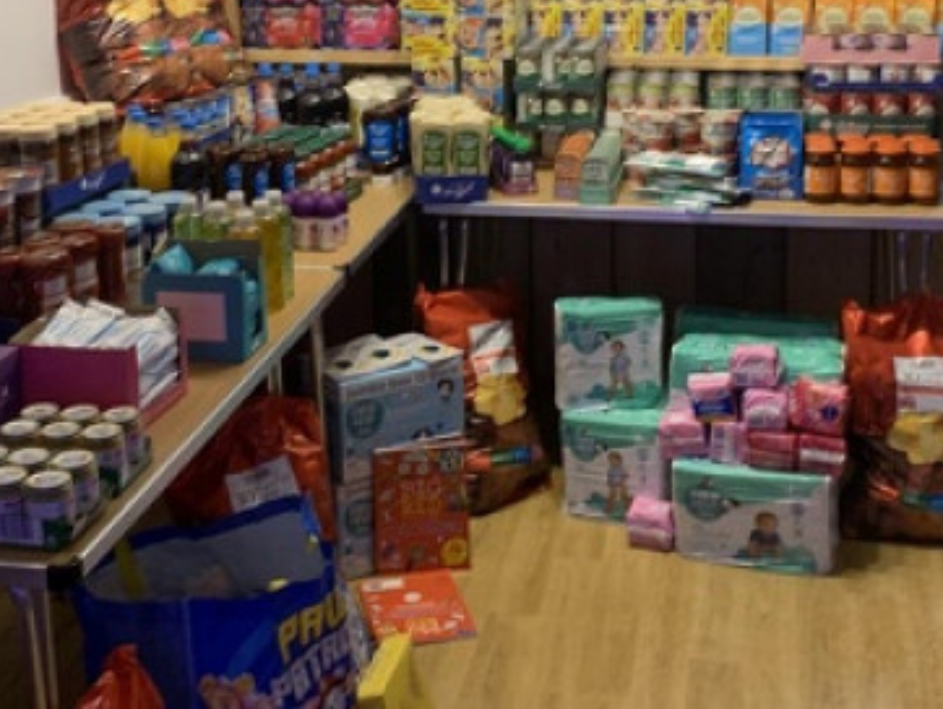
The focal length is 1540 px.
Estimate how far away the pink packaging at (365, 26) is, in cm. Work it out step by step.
Edge pixels: (322, 26), (399, 26)
True span ≈ 20.9 cm
Span in pixels = 399 − 322 = 77 px
Depth = focal length × true span / span in pixels = 1540 × 20.9 / 77 = 418.0 cm
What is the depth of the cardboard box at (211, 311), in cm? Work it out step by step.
Edge pixels: (207, 241), (207, 364)
True span ≈ 21.1 cm
Span in pixels = 364 − 241 = 123 px
Depth = focal length × true span / span in pixels = 1540 × 21.1 / 123 = 264.2 cm
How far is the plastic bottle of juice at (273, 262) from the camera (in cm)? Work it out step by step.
Edge pixels: (268, 195), (282, 309)
True span ≈ 21.5 cm
Span in pixels = √((282 − 268)² + (309 − 195)²) = 115 px
Depth = focal length × true span / span in pixels = 1540 × 21.5 / 115 = 287.9 cm
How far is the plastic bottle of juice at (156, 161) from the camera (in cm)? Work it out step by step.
Edge pixels: (153, 128), (153, 191)
True span ≈ 13.9 cm
Span in pixels = 191 − 128 = 63 px
Depth = focal length × true span / span in pixels = 1540 × 13.9 / 63 = 339.8 cm
